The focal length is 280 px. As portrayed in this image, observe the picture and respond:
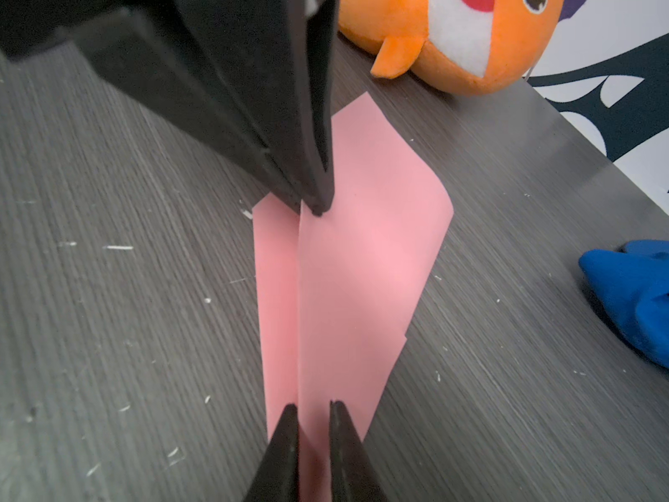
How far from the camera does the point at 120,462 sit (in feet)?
0.27

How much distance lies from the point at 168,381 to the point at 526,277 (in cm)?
21.6

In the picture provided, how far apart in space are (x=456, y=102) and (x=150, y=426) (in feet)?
1.12

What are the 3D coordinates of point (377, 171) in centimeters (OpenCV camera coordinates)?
(2.8, -5.1, 19.3)

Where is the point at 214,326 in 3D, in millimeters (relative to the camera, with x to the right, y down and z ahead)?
(-49, 29, 112)

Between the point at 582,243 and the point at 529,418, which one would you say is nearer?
the point at 529,418

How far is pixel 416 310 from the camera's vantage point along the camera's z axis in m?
0.15

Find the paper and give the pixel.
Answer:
[350, 283]

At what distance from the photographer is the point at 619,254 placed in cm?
19.6

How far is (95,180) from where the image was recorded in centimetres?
12.3

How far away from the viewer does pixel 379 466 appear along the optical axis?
110 mm

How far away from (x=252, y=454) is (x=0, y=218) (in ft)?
0.43

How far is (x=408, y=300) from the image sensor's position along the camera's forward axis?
15.2 cm

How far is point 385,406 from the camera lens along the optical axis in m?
0.12

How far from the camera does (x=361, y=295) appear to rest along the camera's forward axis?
0.463 feet

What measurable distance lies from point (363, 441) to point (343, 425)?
44 mm

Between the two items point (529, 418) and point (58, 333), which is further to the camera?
point (529, 418)
